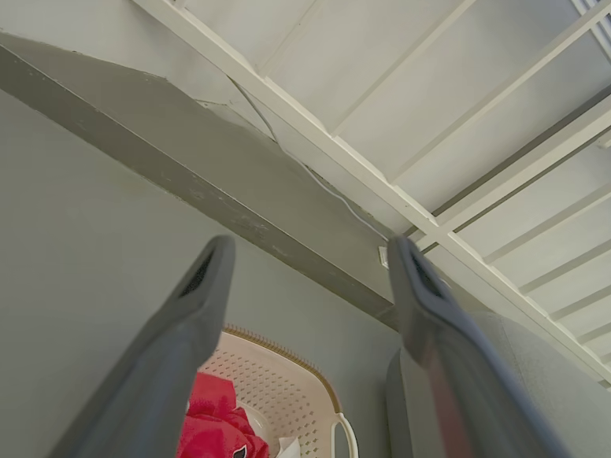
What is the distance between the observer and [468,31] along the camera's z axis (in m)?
0.889

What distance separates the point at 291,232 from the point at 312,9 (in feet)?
1.453

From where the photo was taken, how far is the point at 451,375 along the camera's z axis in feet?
0.234

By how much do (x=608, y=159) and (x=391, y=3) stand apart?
2.238ft

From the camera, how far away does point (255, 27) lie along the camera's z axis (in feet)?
2.839

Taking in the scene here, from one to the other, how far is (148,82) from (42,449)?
70.9 centimetres

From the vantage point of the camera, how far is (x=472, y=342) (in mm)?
74

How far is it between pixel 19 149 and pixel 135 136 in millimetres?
185

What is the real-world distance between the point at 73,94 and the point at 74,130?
71 mm

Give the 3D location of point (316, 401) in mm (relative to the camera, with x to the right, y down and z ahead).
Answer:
(16, 264, 588)

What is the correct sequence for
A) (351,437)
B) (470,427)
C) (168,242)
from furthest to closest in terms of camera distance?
(168,242) > (351,437) > (470,427)

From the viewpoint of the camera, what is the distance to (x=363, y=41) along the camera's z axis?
94.0 centimetres

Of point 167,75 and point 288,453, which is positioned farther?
point 167,75

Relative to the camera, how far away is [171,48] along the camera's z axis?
0.823 m

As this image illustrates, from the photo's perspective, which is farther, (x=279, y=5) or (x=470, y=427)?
(x=279, y=5)

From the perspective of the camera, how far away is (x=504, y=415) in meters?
0.062

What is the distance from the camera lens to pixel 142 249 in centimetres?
65.9

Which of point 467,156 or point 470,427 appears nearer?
point 470,427

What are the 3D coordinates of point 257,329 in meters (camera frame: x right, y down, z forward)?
(-0.091, 0.189, 0.725)

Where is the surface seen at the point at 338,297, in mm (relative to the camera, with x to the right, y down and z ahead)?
(82, 172, 966)

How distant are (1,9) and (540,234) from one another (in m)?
1.246

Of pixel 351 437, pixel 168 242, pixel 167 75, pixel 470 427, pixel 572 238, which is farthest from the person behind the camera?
pixel 572 238

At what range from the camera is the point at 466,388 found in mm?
68
